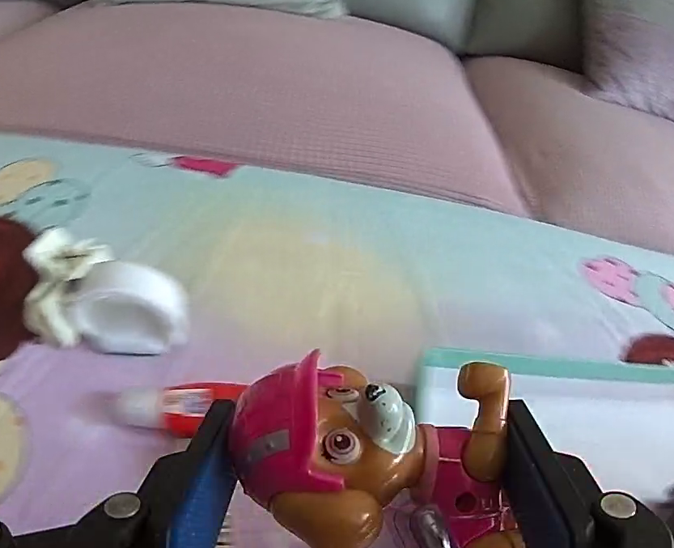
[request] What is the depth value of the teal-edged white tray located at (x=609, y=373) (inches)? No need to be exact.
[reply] ~10 inches
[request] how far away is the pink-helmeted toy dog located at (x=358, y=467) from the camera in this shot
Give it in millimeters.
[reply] ~91 millimeters
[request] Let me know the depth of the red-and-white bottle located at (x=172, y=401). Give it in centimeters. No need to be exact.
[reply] ~21 centimeters
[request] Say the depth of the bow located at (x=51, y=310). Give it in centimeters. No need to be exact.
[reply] ~22 centimeters
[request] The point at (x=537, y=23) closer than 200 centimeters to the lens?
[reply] yes
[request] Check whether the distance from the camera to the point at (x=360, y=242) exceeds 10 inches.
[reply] yes
